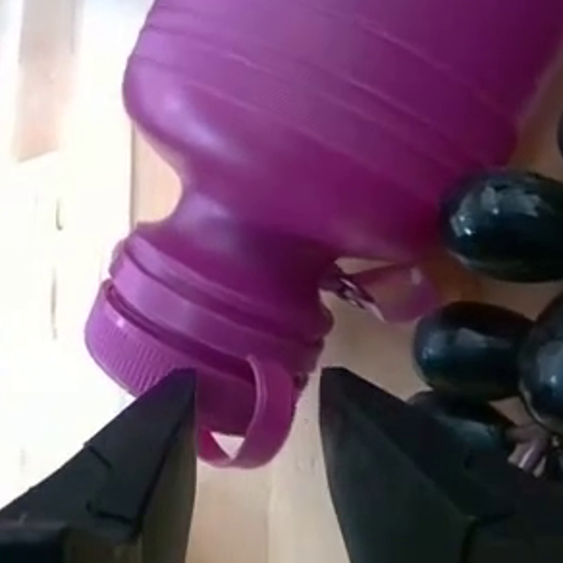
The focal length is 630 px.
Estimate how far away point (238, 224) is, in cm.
10.1
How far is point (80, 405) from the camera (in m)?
0.211
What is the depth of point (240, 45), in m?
0.094
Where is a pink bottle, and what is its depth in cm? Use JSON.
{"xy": [349, 47], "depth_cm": 9.0}
